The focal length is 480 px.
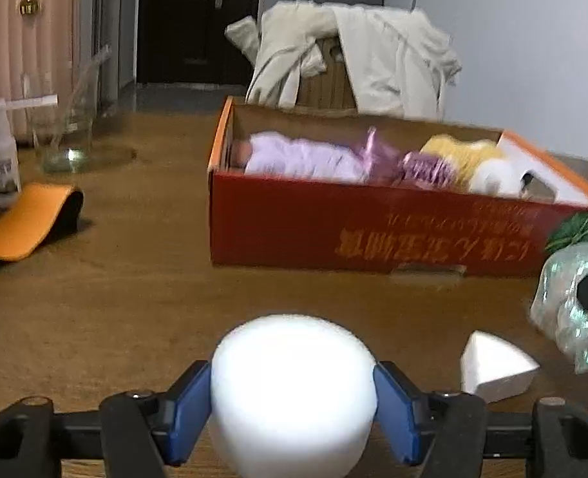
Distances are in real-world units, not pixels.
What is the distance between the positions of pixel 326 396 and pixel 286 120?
41.3 centimetres

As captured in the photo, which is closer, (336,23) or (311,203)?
(311,203)

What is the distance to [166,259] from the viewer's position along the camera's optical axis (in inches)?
13.14

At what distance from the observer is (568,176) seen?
1.329ft

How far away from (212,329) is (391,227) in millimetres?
138

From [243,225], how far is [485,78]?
5.337 ft

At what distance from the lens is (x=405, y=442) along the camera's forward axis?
4.11 inches

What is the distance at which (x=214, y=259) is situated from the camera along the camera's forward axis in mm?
328

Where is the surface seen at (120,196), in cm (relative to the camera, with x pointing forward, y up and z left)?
(42.0, 4.0, 15.9)

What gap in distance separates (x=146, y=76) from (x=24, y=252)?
14.979 ft

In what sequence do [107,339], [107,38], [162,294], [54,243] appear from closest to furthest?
[107,339]
[162,294]
[54,243]
[107,38]

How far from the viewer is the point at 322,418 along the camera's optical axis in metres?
0.122

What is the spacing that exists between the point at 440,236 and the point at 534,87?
128.3 cm

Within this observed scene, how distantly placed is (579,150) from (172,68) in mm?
4065

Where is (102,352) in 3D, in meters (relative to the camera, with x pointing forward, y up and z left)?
(0.243, -0.061, 0.105)

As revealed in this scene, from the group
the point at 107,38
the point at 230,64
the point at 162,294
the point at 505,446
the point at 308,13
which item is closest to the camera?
the point at 505,446

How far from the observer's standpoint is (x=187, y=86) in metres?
4.456

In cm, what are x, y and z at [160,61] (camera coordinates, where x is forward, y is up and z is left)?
(434.6, 173.2, 129.9)

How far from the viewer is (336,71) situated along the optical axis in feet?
3.845

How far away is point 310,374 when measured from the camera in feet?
0.427

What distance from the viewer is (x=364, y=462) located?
0.198 meters

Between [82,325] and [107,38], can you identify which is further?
[107,38]

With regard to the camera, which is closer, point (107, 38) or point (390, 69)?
point (390, 69)
